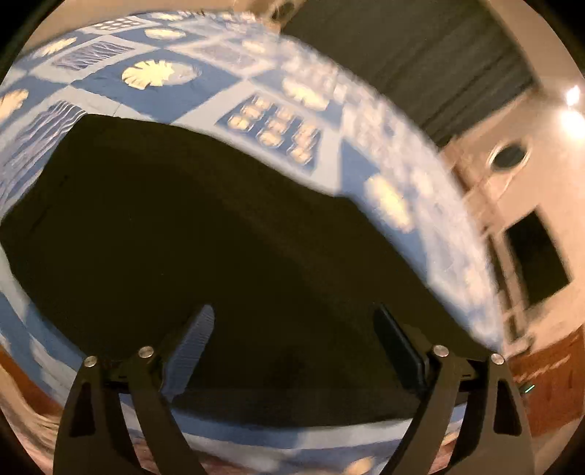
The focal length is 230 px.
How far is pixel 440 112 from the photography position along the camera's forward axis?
2.193m

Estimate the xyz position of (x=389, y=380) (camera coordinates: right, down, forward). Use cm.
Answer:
(9.9, 14.0, 18.5)

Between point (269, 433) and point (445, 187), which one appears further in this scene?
point (445, 187)

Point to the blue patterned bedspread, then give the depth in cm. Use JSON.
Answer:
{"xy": [256, 80], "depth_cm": 37.0}

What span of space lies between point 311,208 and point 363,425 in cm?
23.1

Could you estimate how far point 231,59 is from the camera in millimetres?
384

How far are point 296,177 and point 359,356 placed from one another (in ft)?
0.691

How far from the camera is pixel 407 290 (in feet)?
0.888

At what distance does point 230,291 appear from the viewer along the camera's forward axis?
5.92 inches

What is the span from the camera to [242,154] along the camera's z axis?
0.732ft

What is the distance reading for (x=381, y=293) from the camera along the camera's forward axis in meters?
0.238

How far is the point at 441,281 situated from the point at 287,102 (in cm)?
46.8

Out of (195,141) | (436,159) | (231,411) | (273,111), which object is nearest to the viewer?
(231,411)

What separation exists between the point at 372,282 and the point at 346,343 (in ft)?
0.273

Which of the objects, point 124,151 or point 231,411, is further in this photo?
point 124,151

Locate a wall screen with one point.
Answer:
[538,263]

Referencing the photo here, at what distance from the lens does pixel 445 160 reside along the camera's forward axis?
2380 mm

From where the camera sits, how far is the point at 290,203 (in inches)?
8.89

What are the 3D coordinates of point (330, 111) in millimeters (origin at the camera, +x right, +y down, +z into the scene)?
(93, -326, 477)
